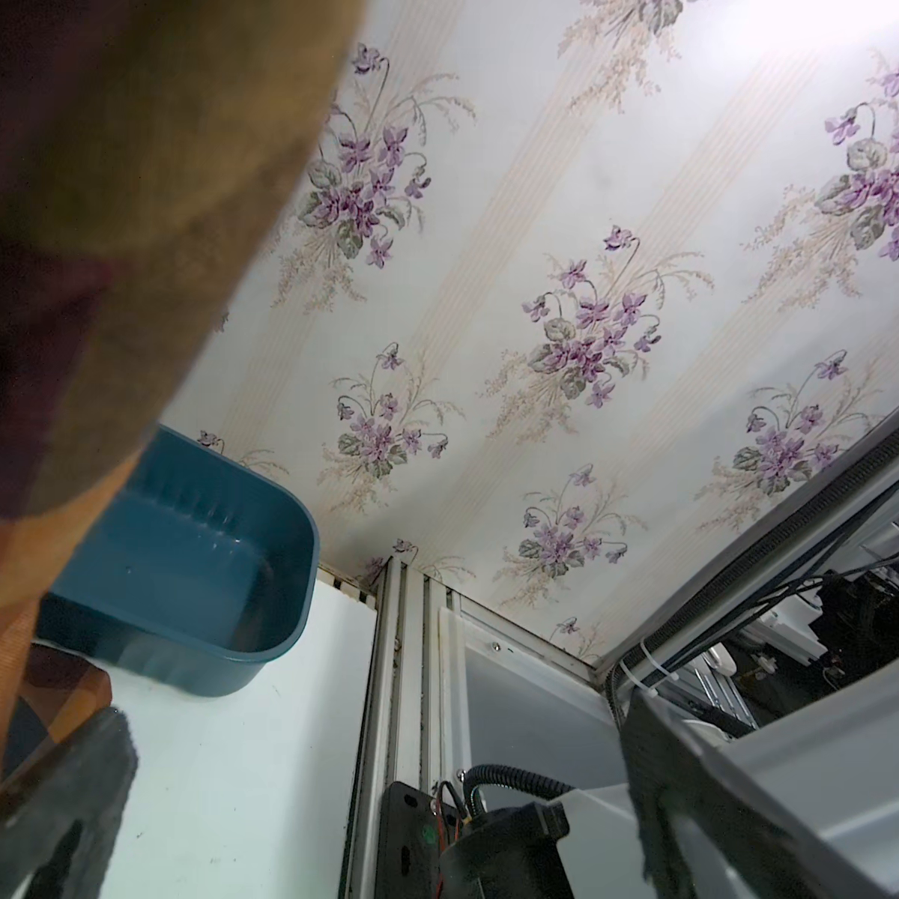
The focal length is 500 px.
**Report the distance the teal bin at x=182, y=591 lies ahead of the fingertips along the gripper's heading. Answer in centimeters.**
Around 23.3cm

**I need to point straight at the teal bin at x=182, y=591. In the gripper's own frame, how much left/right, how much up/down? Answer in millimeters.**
152mm left and 179mm down

